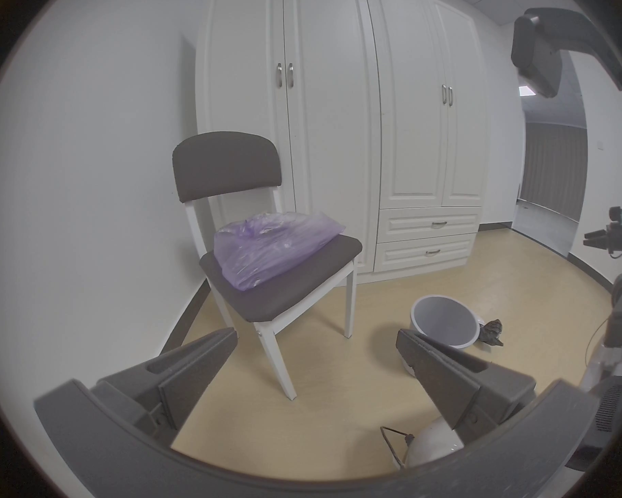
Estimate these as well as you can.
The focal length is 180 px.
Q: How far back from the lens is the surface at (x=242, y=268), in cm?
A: 30.8 cm
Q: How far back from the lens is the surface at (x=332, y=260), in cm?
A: 42.1 cm
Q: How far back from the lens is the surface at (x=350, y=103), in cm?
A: 59.4 cm
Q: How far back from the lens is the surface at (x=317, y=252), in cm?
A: 44.6 cm
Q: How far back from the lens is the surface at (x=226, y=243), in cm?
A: 36.8 cm
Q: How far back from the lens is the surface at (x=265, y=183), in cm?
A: 62.9 cm
